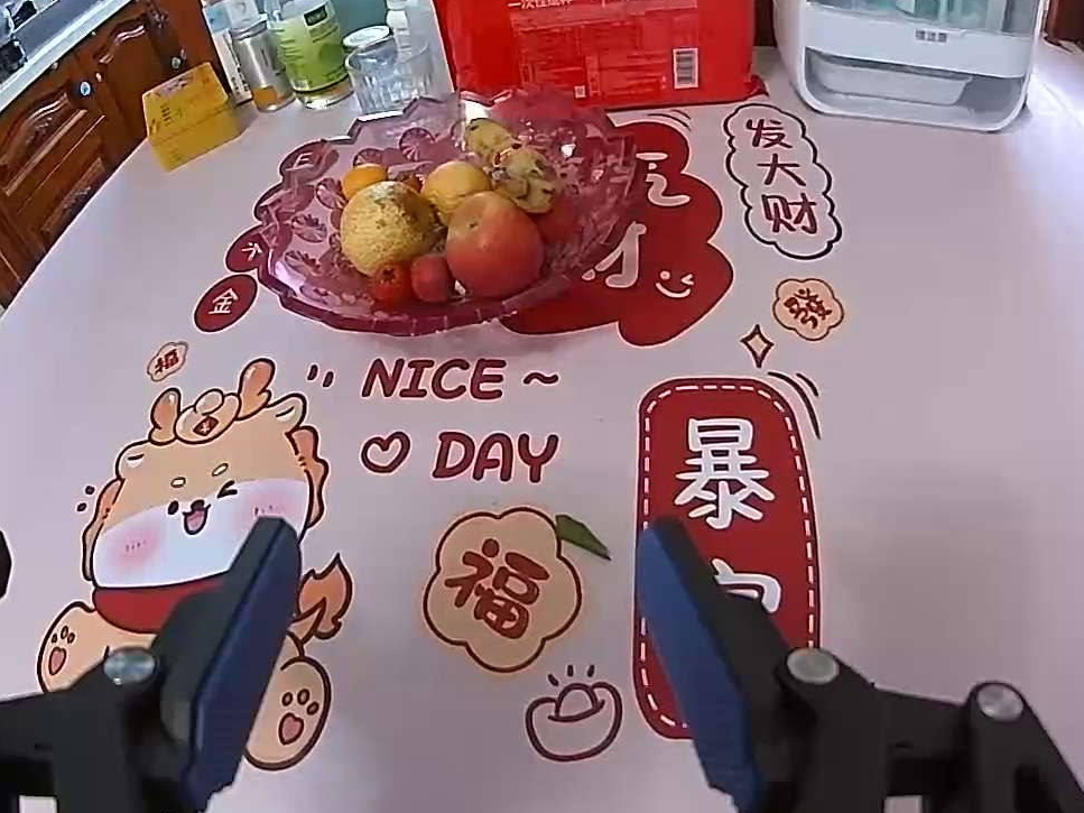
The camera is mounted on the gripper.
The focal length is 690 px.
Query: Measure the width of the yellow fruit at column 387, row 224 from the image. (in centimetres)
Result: about 6.8 cm
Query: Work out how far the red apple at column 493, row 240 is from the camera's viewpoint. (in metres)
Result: about 0.420 m
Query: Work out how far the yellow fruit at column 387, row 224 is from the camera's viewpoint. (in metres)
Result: about 0.446 m
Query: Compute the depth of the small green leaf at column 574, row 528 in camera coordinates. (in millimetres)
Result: about 338 mm
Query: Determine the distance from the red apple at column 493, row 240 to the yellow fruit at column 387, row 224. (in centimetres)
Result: about 7.6 cm
